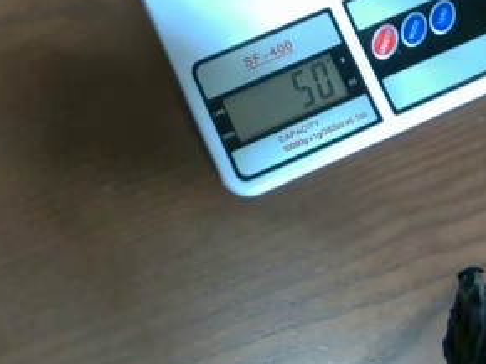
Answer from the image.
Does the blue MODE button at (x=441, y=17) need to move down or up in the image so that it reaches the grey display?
Down.
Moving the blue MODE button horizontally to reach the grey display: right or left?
Left.
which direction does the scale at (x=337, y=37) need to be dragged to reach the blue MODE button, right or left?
Right.
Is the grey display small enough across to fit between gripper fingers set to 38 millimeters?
Yes.
